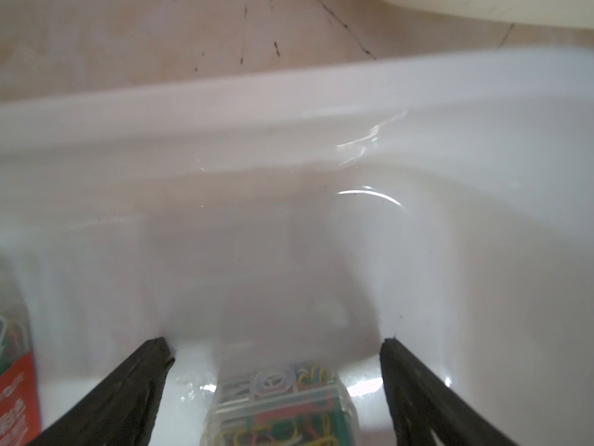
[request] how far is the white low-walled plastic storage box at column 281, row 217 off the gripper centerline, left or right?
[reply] Right by 0.5 centimetres.
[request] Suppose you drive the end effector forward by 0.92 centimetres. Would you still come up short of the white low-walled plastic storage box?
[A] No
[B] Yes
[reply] [B] Yes
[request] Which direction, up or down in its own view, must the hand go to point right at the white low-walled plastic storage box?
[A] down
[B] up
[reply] [B] up
